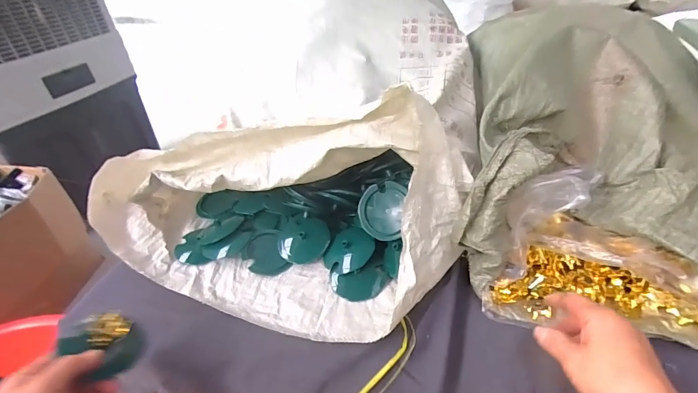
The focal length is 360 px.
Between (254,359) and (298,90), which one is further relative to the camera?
(298,90)

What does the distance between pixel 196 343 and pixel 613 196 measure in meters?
0.548

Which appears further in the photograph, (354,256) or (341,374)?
(354,256)

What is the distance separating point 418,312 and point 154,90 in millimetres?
1582

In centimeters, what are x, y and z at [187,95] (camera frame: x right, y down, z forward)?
(-75.6, -47.1, 170.0)

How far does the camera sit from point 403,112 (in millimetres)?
474

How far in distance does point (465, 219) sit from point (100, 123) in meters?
1.546

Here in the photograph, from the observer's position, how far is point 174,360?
42.1 centimetres

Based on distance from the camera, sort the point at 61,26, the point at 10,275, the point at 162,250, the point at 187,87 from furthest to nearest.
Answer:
the point at 187,87 → the point at 61,26 → the point at 10,275 → the point at 162,250

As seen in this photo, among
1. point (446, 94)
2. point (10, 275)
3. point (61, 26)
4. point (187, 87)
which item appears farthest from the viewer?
point (187, 87)

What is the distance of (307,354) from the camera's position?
398 millimetres

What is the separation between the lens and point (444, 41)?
0.730 meters

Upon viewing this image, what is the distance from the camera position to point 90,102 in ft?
4.470

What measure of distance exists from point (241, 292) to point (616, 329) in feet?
1.334

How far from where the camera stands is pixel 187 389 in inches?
16.26

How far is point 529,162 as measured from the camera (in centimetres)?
39.7

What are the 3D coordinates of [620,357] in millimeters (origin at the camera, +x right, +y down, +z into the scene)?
(203, 121, 272)

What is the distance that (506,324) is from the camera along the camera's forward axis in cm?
41.9

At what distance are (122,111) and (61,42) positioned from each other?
33.2 centimetres

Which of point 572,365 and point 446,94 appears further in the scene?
point 446,94

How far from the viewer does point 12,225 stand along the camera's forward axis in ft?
2.943

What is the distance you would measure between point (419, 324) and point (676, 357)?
10.22 inches

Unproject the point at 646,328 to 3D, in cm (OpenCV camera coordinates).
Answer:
(31.3, 13.9, 38.1)
